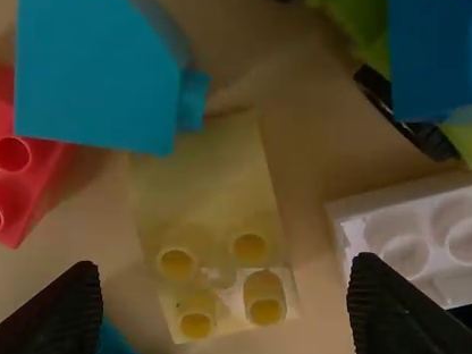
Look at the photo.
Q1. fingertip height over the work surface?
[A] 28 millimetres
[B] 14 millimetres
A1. A

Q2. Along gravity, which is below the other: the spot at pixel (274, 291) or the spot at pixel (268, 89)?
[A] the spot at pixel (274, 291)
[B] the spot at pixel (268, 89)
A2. B

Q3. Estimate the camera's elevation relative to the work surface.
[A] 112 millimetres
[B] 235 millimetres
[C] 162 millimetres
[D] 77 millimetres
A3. A

